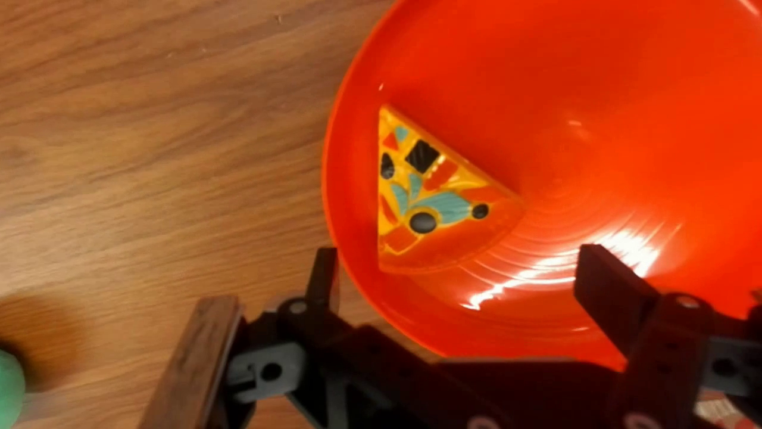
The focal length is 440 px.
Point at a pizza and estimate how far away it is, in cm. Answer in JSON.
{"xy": [425, 196], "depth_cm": 18.5}
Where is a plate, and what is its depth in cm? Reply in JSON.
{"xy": [595, 120], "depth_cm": 17.7}
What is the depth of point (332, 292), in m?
0.130
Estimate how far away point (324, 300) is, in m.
0.122
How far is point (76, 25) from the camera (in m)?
0.178
